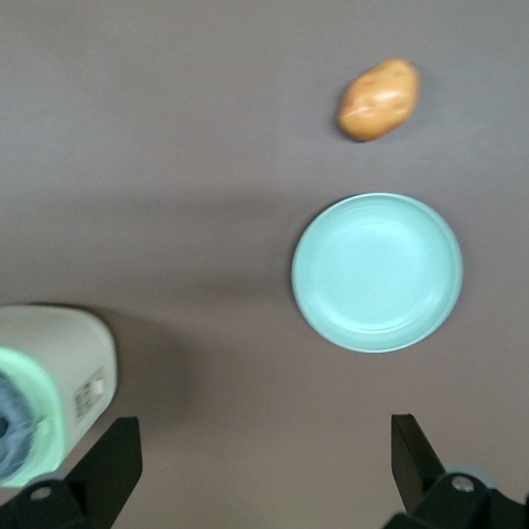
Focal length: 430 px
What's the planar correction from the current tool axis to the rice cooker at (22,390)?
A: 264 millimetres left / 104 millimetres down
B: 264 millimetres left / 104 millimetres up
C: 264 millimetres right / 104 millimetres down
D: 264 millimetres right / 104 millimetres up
A
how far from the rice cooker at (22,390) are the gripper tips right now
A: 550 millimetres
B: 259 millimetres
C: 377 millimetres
C
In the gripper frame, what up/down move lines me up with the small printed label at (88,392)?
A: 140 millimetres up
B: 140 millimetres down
B
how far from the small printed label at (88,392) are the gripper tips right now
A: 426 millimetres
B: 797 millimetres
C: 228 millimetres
A
